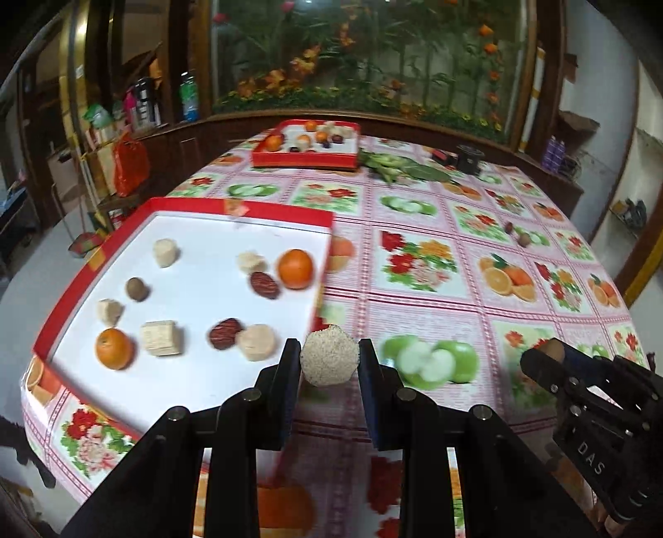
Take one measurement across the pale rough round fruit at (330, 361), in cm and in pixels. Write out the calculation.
True size ~ 2.8 cm
Endpoints: (325, 327), (334, 385)
Size in the image = sqrt((334 - 325)**2 + (385 - 327)**2) = 59 px
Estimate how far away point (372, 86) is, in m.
1.036
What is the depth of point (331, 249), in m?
0.275
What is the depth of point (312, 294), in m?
0.221
